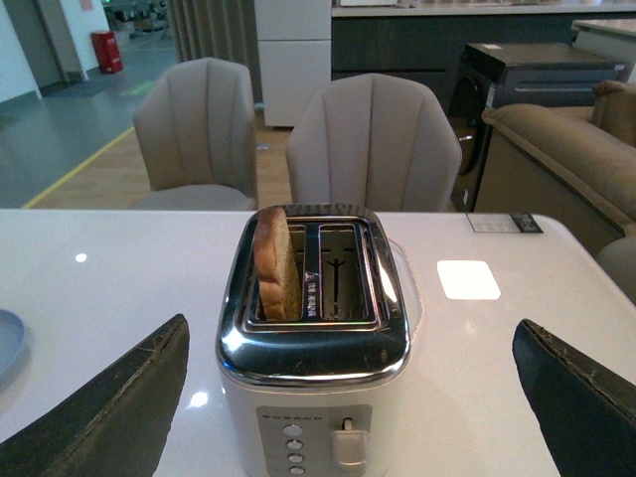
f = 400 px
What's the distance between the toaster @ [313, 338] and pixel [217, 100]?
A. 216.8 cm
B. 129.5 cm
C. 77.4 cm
B.

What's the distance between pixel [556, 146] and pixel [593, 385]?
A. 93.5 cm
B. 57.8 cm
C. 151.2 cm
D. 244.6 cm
C.

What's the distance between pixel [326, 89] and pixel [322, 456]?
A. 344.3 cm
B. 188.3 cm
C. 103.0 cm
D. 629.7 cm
C.

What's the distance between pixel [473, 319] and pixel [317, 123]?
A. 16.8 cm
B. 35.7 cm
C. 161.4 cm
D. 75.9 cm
D.

